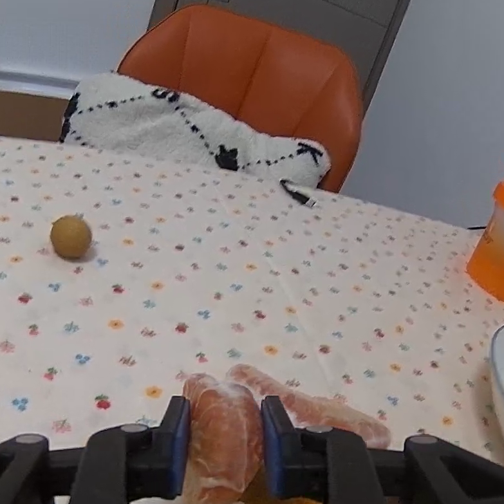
Quick check: width of the brown round fruit located at (71, 236)?
~27 millimeters
whats closer to the camera the brown round fruit located at (71, 236) or the orange chair located at (266, 71)
the brown round fruit
In three-dimensional space, how far apart are the brown round fruit located at (71, 236) and the orange chair located at (266, 71)?
~739 millimeters
